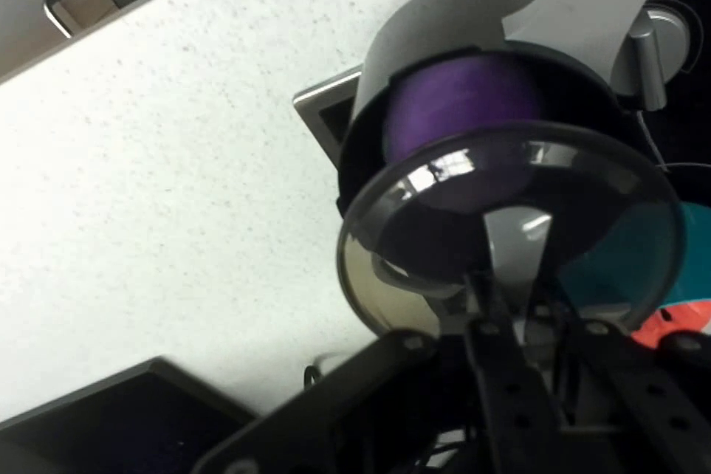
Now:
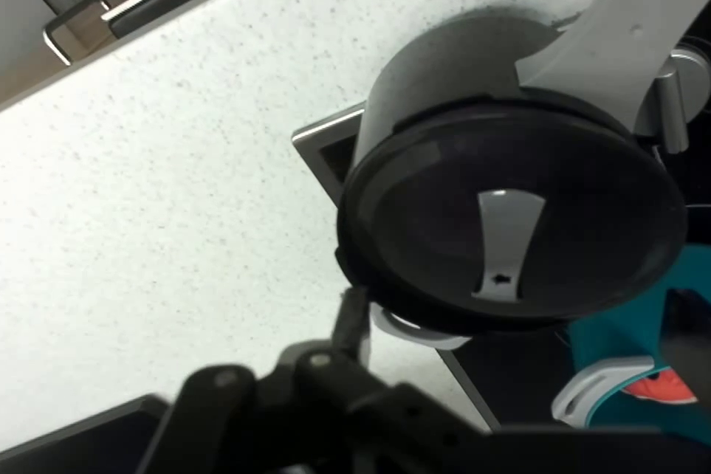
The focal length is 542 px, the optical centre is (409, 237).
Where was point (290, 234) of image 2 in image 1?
[292, 196]
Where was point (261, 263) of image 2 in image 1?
[264, 225]
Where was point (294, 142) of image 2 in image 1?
[295, 105]
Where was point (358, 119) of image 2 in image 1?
[355, 80]
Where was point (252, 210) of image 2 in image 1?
[255, 172]
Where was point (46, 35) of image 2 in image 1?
[47, 8]
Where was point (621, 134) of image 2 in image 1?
[598, 81]
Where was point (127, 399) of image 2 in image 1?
[137, 362]
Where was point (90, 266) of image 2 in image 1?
[100, 230]
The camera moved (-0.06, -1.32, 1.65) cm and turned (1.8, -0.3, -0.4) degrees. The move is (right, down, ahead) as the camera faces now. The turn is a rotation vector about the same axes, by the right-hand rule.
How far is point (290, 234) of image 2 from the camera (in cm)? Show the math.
Match in image 1: (292, 196)
Lens distortion: small
Without the rotation = (292, 196) rotated by (-1.8, 0.3, 0.4) degrees = (295, 212)
Shift in y = 212 - 234 = -22 px
Pixels from centre = 212 - 237 = -25 px
Depth = (focal length * move down - pixels from centre * move ahead) / shift = (542 * (-1.32) - (-25) * 1.65) / (-22) = (-715.44 - (-41.25)) / (-22) = -674.19 / (-22) = 30.6 cm
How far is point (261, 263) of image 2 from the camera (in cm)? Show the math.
Match in image 1: (264, 225)
Lens distortion: small
Without the rotation = (264, 225) rotated by (-1.8, 0.3, 0.4) degrees = (267, 241)
Shift in y = 241 - 263 = -22 px
Pixels from centre = 241 - 237 = 4 px
Depth = (focal length * move down - pixels from centre * move ahead) / shift = (542 * (-1.32) - 4 * 1.65) / (-22) = (-715.44 - 6.6) / (-22) = -722.04 / (-22) = 32.8 cm
